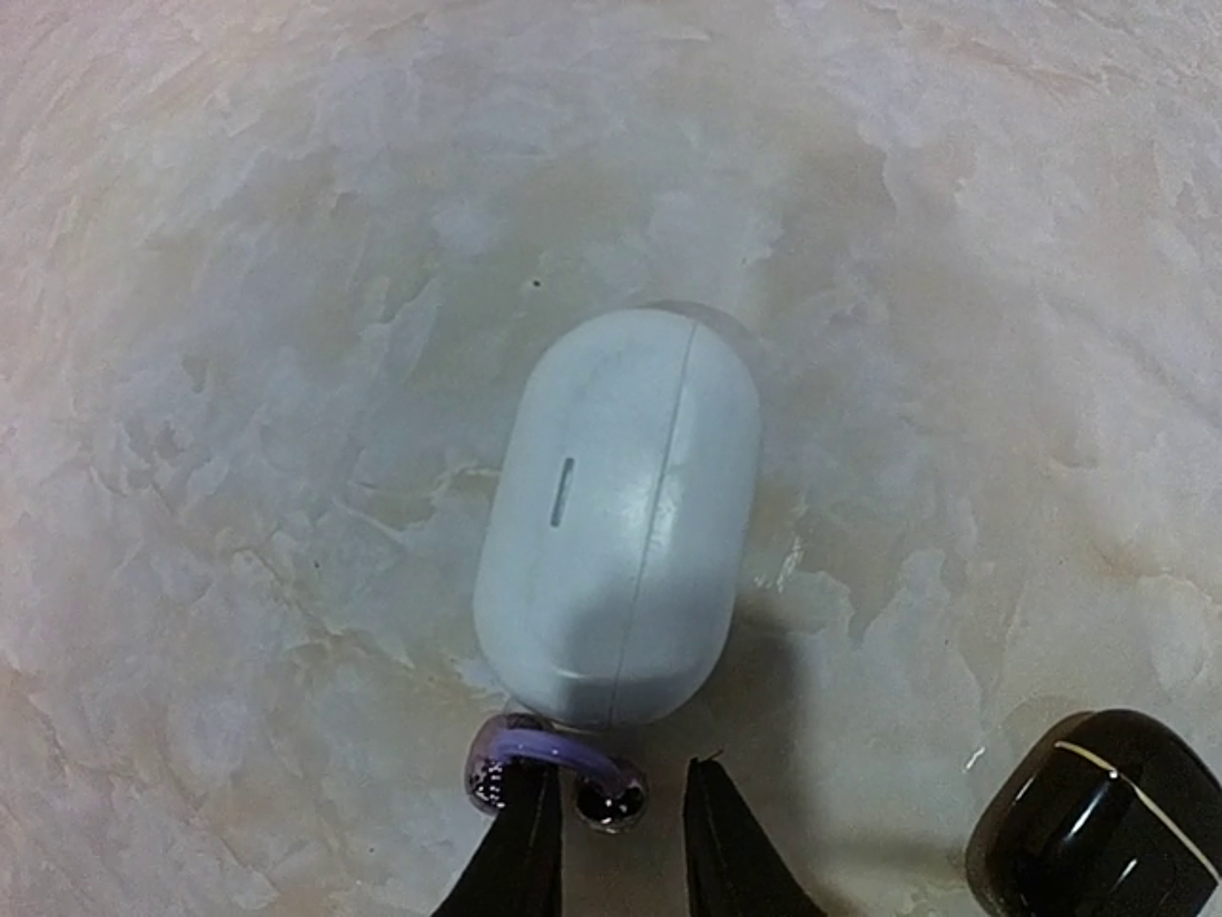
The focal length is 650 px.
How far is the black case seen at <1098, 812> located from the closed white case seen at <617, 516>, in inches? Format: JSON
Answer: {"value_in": 4}
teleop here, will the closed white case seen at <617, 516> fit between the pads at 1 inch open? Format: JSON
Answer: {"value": false}
